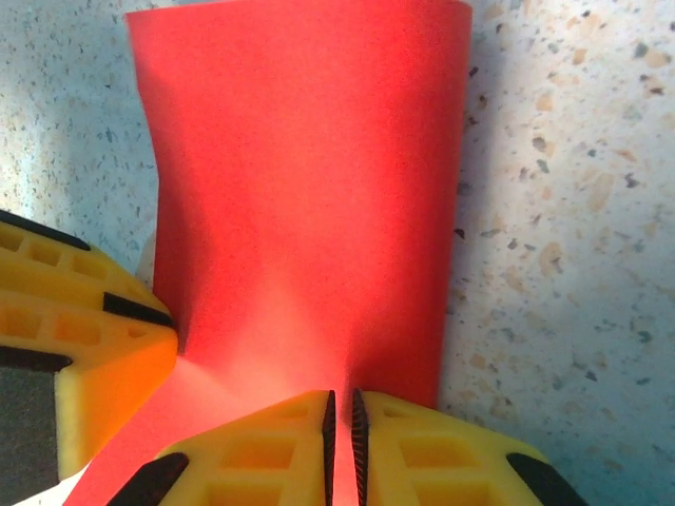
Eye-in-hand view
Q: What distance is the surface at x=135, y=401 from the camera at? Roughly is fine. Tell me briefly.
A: Close to 11 cm.
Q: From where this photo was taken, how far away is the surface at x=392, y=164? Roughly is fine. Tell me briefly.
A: About 8 cm from the camera.
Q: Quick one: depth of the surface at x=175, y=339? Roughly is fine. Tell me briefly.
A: Looks like 12 cm.
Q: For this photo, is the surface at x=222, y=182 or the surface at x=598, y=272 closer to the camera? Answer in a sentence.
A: The nearer one is the surface at x=598, y=272.
